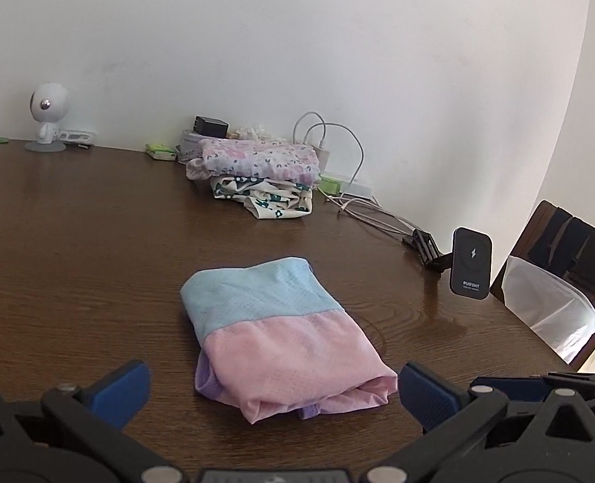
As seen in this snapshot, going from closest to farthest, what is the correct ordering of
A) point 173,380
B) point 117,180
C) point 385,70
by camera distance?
point 173,380 → point 117,180 → point 385,70

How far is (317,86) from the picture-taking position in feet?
2.737

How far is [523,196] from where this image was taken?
1210 millimetres

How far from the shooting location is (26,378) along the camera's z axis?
179 millimetres

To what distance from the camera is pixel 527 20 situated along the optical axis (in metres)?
0.916

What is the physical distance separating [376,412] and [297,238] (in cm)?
31.1

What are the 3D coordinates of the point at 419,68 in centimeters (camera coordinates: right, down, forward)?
(31.9, -45.2, 89.0)

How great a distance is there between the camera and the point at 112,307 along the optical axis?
27.2cm

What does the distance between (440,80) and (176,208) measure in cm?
79.3

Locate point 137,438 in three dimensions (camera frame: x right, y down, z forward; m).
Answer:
(-0.086, 0.106, 0.175)

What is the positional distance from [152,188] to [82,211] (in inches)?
6.05

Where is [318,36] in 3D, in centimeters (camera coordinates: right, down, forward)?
(5.3, -46.7, 78.4)

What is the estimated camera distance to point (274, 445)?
20.3 cm

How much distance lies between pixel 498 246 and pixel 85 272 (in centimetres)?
132.9

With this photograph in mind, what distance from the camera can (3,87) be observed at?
58.9cm

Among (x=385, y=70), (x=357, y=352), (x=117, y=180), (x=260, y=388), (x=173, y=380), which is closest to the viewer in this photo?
(x=260, y=388)

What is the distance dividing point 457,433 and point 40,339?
0.255 metres

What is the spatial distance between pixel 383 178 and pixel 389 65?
300 millimetres

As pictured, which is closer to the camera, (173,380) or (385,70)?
(173,380)

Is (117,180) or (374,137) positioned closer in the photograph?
(117,180)

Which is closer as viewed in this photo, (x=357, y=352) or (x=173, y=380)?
(x=173, y=380)

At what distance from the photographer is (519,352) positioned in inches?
16.08

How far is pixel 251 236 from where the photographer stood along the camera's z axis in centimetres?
48.7
